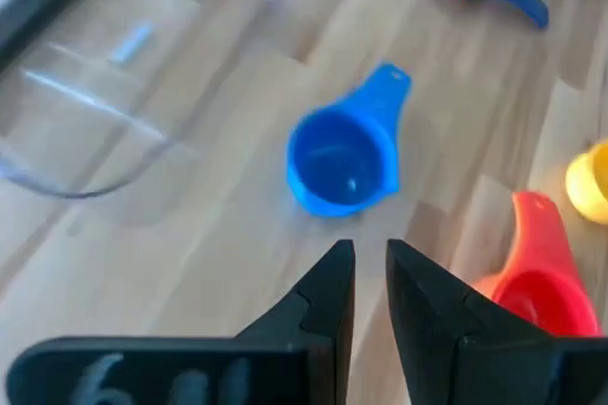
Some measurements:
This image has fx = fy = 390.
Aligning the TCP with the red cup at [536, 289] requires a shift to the right.
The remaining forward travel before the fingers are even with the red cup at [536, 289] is 14.4 cm.
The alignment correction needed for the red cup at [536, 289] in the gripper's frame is 13.2 cm right and 10.8 cm down.
